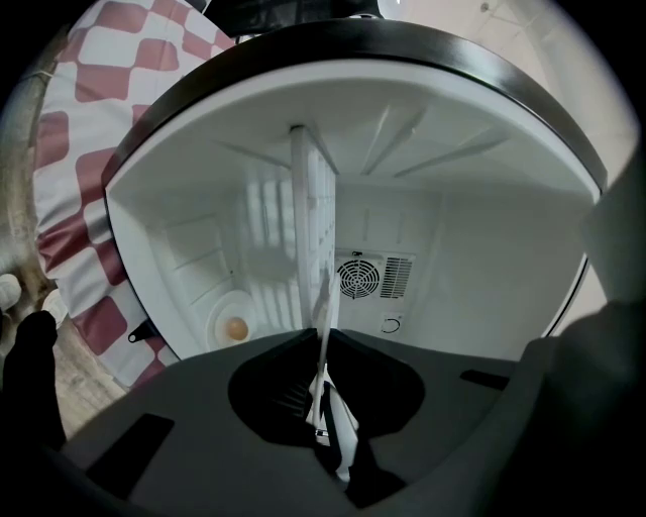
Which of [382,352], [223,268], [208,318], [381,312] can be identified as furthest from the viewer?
[381,312]

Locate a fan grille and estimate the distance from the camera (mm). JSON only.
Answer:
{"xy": [355, 276], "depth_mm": 264}

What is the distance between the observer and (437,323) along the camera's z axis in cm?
19.7

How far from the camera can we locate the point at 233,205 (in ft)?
0.854

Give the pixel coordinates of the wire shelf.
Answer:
(314,233)

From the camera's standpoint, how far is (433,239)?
0.731 feet

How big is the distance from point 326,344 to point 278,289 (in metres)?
0.245

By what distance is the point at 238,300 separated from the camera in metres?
0.287

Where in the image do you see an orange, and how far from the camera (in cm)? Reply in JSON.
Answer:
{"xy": [234, 328], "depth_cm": 25.7}

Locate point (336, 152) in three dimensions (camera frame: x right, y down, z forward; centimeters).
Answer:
(1.1, -8.0, 10.4)

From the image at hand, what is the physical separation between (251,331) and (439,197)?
46.7 centimetres

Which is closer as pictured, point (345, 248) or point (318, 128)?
point (318, 128)

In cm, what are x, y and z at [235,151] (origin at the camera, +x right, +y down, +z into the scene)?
(-5.5, -6.6, 7.7)

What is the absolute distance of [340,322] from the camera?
0.324m

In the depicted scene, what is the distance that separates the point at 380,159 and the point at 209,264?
0.282 metres

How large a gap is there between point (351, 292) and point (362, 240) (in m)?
0.100

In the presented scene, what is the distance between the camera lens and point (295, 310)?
1.106 ft

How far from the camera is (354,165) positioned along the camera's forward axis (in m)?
0.133

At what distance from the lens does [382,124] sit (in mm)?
49

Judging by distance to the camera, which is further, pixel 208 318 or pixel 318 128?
pixel 208 318
